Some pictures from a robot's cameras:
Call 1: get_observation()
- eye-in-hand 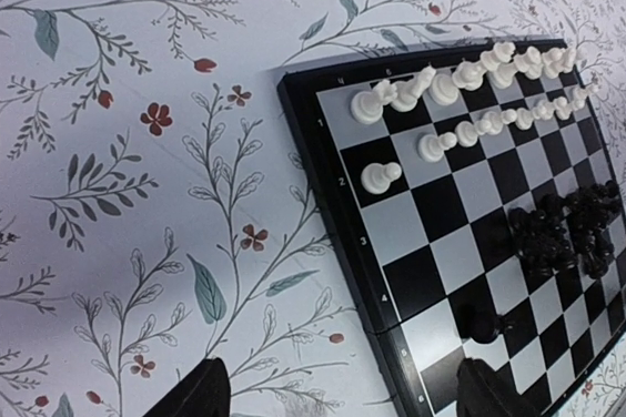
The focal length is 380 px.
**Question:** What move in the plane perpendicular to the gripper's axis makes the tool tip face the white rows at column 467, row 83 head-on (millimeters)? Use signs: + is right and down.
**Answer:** [+79, -50]

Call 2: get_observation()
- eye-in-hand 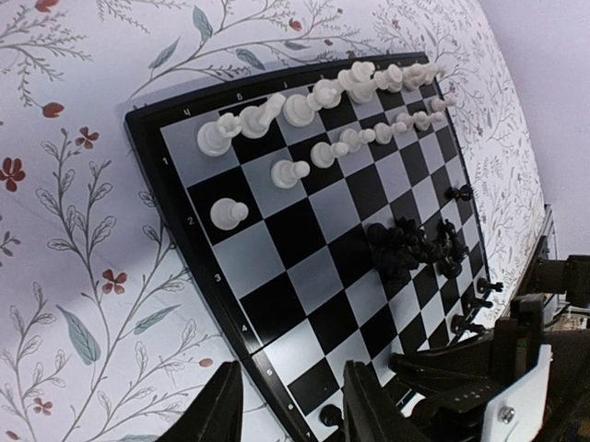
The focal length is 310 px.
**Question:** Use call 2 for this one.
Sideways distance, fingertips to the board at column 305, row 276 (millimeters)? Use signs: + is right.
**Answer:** +7

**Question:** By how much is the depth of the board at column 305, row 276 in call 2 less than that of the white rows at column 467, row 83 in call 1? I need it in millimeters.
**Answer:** 47

